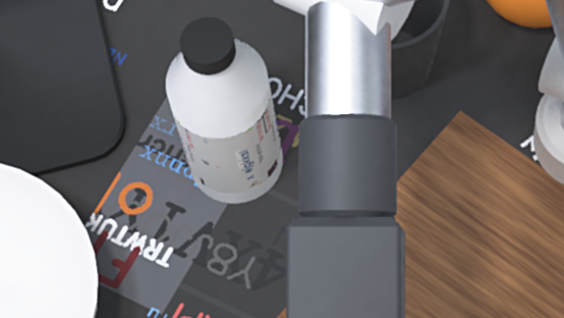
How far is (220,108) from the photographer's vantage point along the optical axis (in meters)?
0.902

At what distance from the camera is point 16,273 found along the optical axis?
0.988 metres

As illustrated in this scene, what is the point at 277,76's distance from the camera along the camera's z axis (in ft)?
3.414

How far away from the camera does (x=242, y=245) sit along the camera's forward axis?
3.244 feet

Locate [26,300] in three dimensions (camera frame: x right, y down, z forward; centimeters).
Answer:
(-15.7, 8.7, 98.0)

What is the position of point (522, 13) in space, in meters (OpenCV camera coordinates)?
(0.153, -0.092, 1.001)

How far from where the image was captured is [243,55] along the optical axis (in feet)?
2.969

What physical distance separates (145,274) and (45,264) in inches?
2.41

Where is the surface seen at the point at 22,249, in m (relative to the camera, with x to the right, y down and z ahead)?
(-0.161, 0.056, 0.988)

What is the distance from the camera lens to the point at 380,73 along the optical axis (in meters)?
0.741

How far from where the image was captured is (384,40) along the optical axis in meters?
0.745

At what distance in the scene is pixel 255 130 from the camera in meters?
0.931

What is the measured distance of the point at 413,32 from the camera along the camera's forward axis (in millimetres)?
1037
